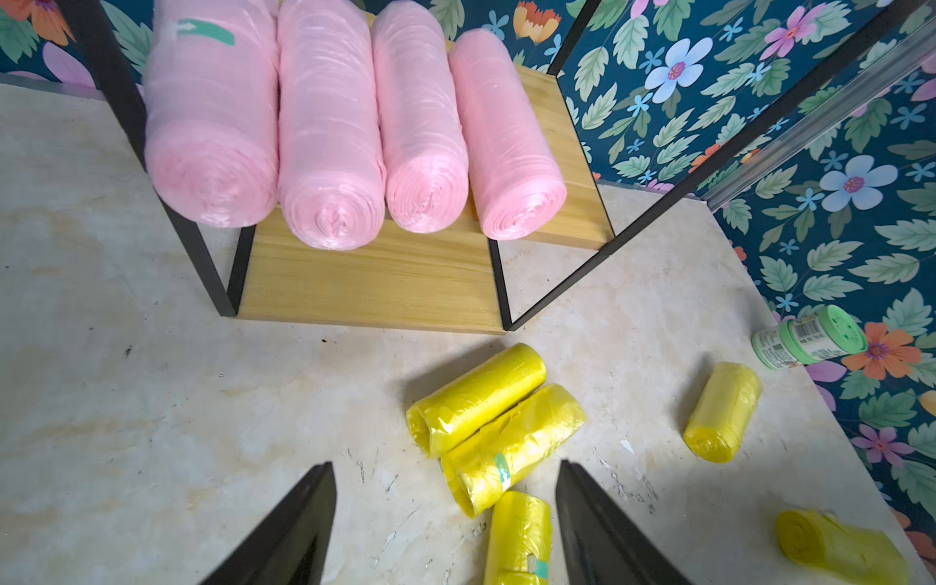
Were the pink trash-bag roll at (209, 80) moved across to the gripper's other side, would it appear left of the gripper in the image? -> no
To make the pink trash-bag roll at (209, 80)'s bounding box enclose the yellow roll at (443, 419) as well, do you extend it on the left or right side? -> right
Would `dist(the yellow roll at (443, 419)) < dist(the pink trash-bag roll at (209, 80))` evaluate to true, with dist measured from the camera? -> no
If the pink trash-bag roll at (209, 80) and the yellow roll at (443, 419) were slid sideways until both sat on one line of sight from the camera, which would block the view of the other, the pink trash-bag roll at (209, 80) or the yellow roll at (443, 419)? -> the pink trash-bag roll
